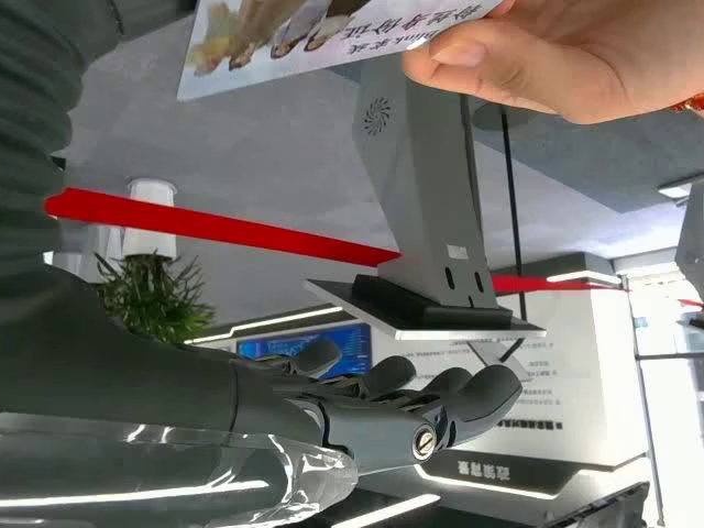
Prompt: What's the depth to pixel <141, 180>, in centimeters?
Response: About 284.6 centimeters.

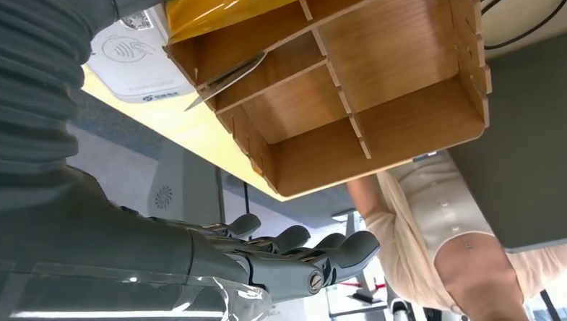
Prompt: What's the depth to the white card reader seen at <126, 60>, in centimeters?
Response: About 27.8 centimeters.

